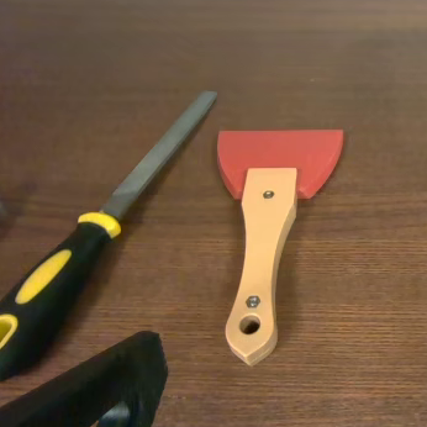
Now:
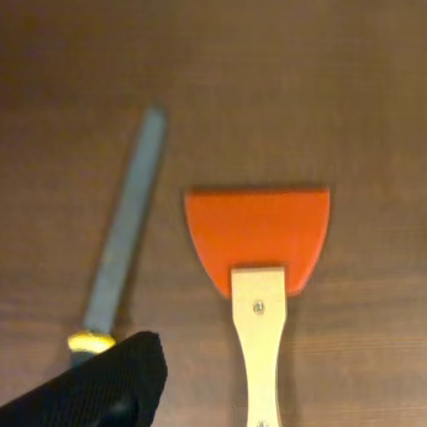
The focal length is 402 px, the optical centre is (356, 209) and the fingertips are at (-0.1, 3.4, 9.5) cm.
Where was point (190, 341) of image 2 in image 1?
[195, 237]
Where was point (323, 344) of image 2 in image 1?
[331, 244]
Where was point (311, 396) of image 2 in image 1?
[313, 292]
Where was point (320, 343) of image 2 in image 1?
[327, 243]
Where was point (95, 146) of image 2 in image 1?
[158, 111]
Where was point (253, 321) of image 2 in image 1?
[261, 204]
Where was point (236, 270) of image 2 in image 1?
[252, 168]
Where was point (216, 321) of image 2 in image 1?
[225, 224]
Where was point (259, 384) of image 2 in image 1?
[256, 258]
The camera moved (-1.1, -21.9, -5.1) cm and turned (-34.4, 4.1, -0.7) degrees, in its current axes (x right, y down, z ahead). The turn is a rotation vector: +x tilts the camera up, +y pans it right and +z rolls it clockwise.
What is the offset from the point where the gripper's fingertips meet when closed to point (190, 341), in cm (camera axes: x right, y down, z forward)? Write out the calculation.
In image 1: (195, 237)
Lens distortion: small
With the camera's turn undone = (195, 237) rotated by (34.4, -4.1, 0.7) degrees = (132, -34)
Parallax in y = -34 - 341 = -375 px
Pixels from centre = -34 - 209 = -243 px
Depth = (focal length * move down - pixels from centre * move ahead) / parallax = (402 * (-21.9) - (-243) * (-5.1)) / (-375) = (-8803.8 - 1239.3) / (-375) = -10043.1 / (-375) = 26.8 cm
Right of the camera = (x - centre x) * depth / focal length = (190 - 356) * 26.8 / 402 = -11.1 cm
Down from the camera = (y - centre y) * depth / focal length = (341 - 209) * 26.8 / 402 = 8.8 cm
Offset = (right, down, depth) - fingertips = (-11.1, 8.8, 26.8) - (-0.1, 3.4, 9.5) = (-11.0, 5.4, 17.3) cm
Would closing now pinch that exact spot? no
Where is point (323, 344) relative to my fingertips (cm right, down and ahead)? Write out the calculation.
In image 1: (331, 244)
Lens distortion: small
With the camera's turn undone = (331, 244) rotated by (34.4, -4.1, 0.7) degrees = (296, -19)
Parallax in y = -19 - 344 = -363 px
Pixels from centre = -19 - 209 = -228 px
Depth = (focal length * move down - pixels from centre * move ahead) / parallax = (402 * (-21.9) - (-228) * (-5.1)) / (-363) = (-8803.8 - 1162.8) / (-363) = -9966.6 / (-363) = 27.5 cm
Right of the camera = (x - centre x) * depth / focal length = (323 - 356) * 27.5 / 402 = -2.3 cm
Down from the camera = (y - centre y) * depth / focal length = (344 - 209) * 27.5 / 402 = 9.2 cm
Offset = (right, down, depth) - fingertips = (-2.3, 9.2, 27.5) - (-0.1, 3.4, 9.5) = (-2.2, 5.8, 18.0) cm
Would closing now pinch that exact spot? no
